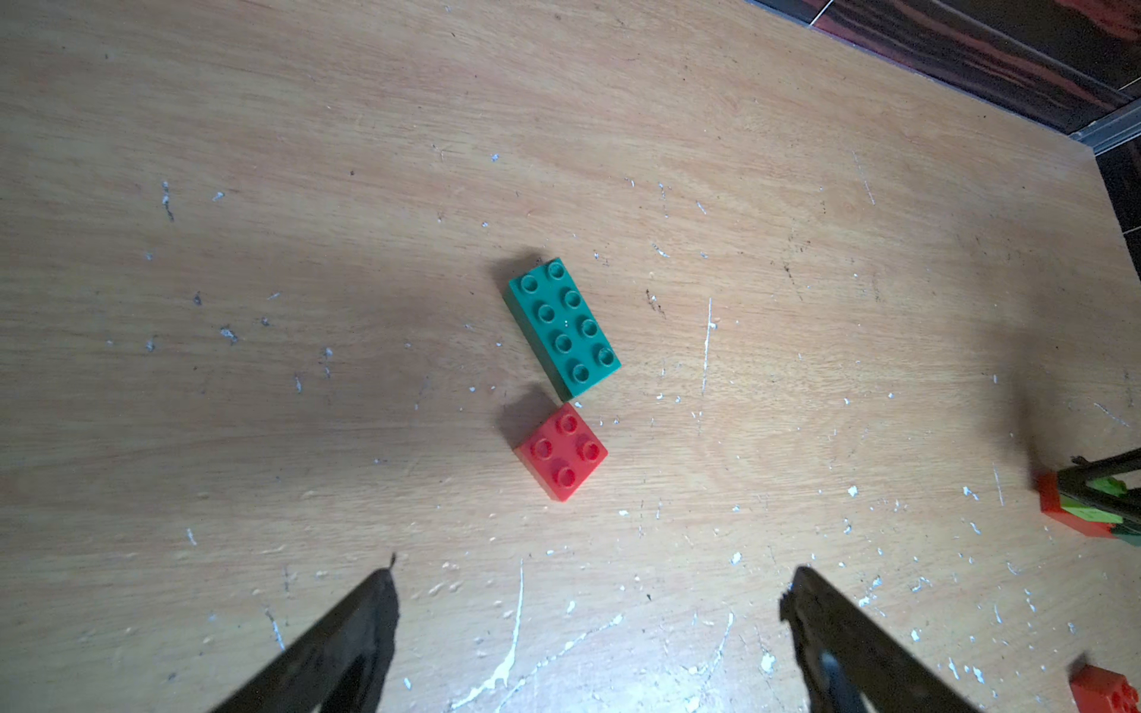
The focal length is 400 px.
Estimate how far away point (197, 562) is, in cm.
15.1
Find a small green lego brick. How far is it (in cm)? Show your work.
Pixel: (544, 300)
Opposite edges: (528, 272), (593, 385)
Apparent span = √((593 - 528)² + (385 - 272)²) = 130 px
Actual span ≈ 6.3 cm
Distance = focal length · actual span / apparent span = 400 · 6.3 / 130 = 19.4 cm
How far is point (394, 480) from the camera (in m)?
0.180
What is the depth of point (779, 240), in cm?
30.0
